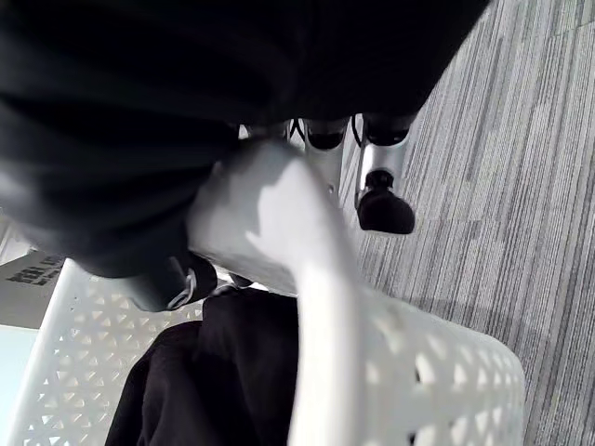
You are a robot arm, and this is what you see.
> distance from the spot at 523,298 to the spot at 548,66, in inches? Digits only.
13.4
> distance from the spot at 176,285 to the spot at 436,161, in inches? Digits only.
21.1
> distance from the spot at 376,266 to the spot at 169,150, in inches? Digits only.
20.6
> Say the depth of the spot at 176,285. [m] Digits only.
0.099
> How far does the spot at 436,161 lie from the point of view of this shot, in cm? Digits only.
51.5
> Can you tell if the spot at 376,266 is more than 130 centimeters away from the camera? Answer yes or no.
no
